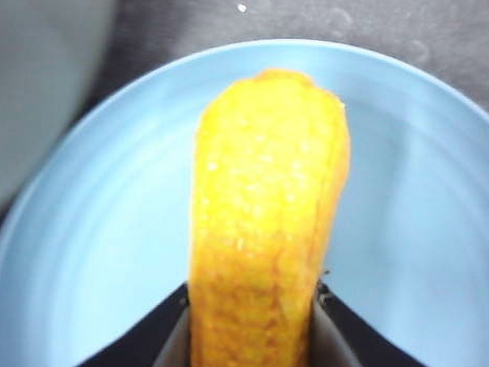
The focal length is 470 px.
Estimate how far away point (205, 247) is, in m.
0.106
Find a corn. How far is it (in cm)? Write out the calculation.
Pixel: (264, 257)
Edges: (190, 260), (321, 268)
Size in pixels = sqrt((321 - 190)^2 + (268 - 260)^2) = 131 px
Actual size: about 3.1 cm
Distance from the camera = focal length * actual size / size in pixels = 470 * 3.1 / 131 = 11.1 cm
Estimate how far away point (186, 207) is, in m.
0.188
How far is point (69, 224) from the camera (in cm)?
18.7
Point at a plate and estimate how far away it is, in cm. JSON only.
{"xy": [453, 257], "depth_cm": 16.6}
